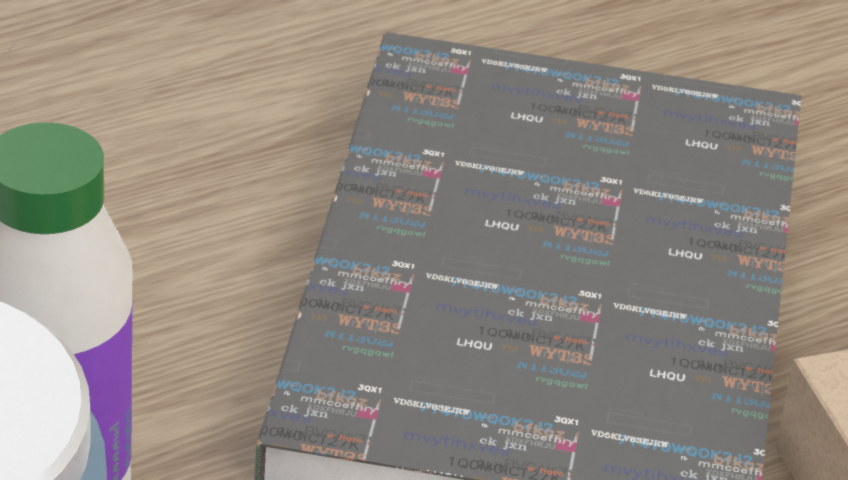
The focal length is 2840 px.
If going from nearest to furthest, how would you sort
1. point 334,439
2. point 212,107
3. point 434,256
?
point 334,439 < point 434,256 < point 212,107

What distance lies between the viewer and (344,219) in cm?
87.6

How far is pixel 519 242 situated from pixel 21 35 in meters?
0.20

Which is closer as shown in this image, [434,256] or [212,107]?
[434,256]

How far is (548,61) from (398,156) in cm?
7.5

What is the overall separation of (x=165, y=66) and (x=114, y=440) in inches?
8.70

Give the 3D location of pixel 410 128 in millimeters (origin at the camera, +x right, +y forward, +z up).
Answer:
(-4, 914, 36)

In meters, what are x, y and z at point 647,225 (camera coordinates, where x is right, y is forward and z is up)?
(0.070, 0.884, 0.005)

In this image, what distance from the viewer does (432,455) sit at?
0.80 meters

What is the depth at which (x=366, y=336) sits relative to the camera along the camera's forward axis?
834 mm

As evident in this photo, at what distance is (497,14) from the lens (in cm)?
99.8

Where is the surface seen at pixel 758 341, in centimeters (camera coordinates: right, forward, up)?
(9.9, 84.5, -3.0)

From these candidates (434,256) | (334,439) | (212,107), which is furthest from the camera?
(212,107)

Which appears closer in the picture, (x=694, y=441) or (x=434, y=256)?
(x=694, y=441)

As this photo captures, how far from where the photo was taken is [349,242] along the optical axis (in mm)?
868

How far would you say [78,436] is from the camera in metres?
0.64

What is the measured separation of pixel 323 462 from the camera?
2.623 feet

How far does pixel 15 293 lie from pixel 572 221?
217 mm

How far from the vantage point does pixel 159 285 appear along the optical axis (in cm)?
87.2

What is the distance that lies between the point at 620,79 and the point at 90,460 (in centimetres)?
34.1

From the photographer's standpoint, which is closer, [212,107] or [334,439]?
[334,439]

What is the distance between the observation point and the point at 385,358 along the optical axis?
2.715 feet

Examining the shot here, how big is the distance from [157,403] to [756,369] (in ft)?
0.58
